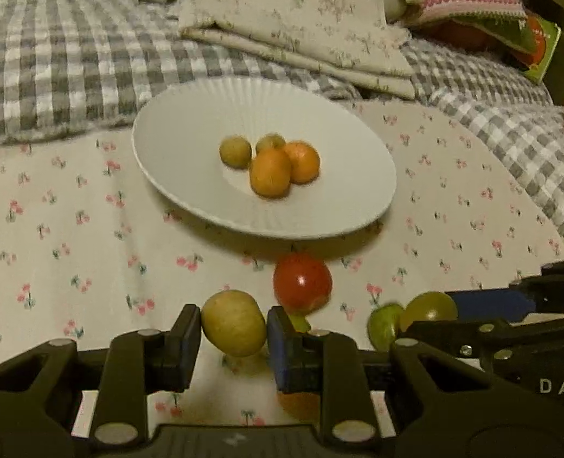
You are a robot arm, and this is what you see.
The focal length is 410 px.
What's the distance to the point at (559,311) from the camera position?
roughly 16.9 cm

Depth of the point at (23,200) from the viewer?
roughly 25.7 cm

What distance separates the point at (23,200) from the point at (559,311)?
roughly 35.5 cm

Does the point at (558,216) appear deeper in the image than the point at (27,51)?
yes

I need to know if the point at (291,42) is closer than 60 cm to the camera.
yes

What's the straight distance from the point at (521,203) over to the point at (27,51)?
roughly 51.9 cm

What is the distance between the point at (558,216) and the point at (291,42), measured point to point?
roughly 35.7 cm

What distance is the point at (521,203) from the camera at?
roughly 37.3 cm

